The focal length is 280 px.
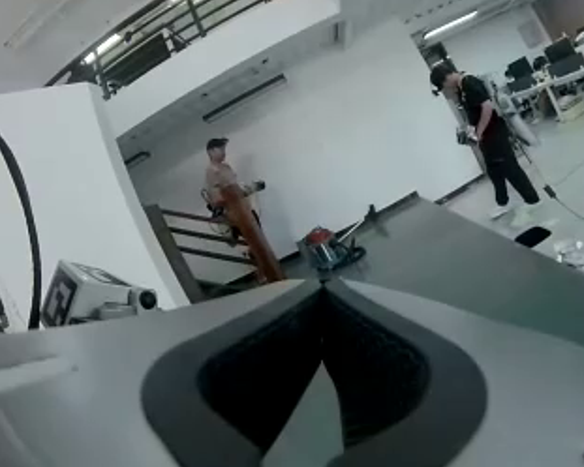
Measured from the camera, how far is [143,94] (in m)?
2.748

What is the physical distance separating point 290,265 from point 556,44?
505.6cm

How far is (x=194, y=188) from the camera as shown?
393.6 centimetres

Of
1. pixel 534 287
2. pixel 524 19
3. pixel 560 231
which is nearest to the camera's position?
pixel 534 287

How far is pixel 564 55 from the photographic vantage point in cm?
242.3

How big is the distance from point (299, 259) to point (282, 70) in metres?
2.549

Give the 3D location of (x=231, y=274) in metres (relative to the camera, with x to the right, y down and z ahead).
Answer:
(-0.863, 0.608, 4.242)

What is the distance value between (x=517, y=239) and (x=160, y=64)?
145.17 inches

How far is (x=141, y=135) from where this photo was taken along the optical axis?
346.4cm

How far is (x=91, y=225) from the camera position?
127.2cm

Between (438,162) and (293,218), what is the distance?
7.080ft

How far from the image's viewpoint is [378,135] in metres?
3.486

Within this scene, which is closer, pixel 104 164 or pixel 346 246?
pixel 104 164

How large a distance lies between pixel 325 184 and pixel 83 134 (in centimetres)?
294.1

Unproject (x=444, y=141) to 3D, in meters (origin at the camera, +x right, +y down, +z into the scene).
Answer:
(2.099, -1.181, 3.403)

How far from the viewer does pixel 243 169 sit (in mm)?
3800

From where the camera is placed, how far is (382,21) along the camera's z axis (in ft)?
9.932

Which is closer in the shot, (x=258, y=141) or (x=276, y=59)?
(x=276, y=59)

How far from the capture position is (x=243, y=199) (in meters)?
2.833

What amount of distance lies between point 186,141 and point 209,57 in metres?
1.474

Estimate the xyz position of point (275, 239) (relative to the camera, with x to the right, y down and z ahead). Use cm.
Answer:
(-23.4, 8.1, 403.1)

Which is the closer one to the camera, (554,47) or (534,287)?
(534,287)

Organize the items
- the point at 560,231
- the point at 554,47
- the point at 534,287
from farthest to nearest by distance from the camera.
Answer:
the point at 554,47 > the point at 560,231 > the point at 534,287
